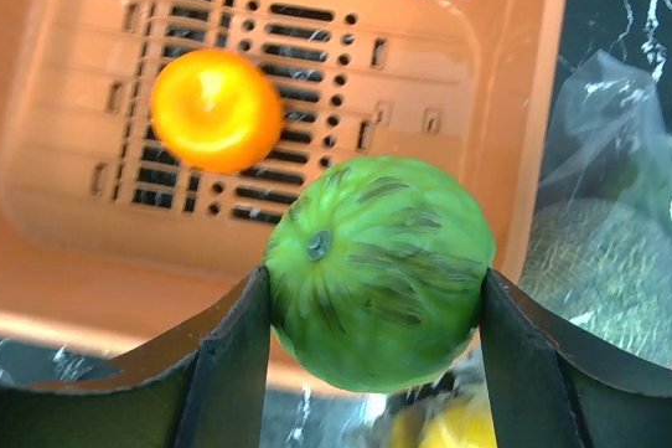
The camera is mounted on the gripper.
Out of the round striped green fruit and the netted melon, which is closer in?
The round striped green fruit is nearer the lens.
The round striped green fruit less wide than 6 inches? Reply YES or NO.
YES
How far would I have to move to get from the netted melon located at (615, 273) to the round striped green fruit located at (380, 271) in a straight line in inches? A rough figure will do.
Approximately 7 inches.
